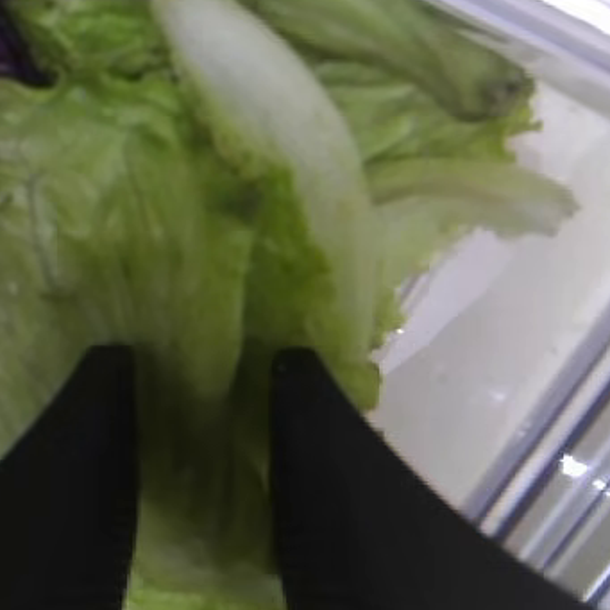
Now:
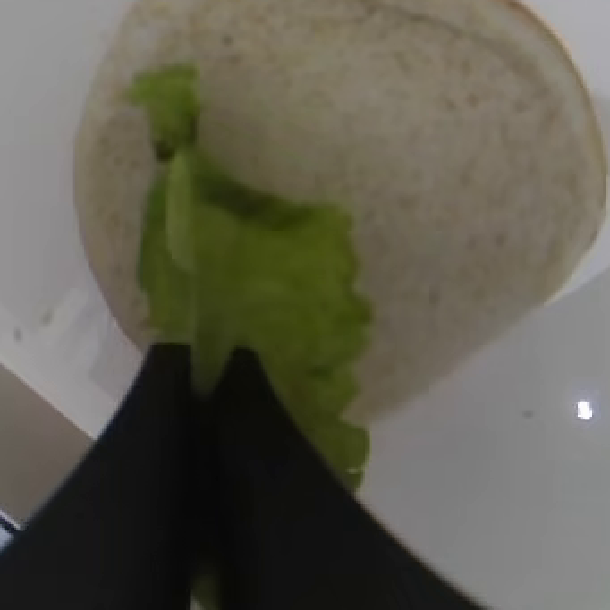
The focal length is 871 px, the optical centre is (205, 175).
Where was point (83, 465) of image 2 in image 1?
on the gripper
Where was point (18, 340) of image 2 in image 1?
out of view
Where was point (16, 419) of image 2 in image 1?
out of view
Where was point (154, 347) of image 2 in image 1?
on the gripper
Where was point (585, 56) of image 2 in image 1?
out of view
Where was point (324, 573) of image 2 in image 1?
on the gripper
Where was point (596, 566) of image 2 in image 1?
out of view
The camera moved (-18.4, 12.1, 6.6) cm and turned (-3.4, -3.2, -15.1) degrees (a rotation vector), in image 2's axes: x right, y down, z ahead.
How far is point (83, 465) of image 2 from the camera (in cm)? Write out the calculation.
Match in image 1: it moves with the camera, so can't triangulate
Depth: about 8.6 cm
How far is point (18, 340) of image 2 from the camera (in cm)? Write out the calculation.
Match in image 1: out of view, so can't triangulate
Depth: about 18.6 cm
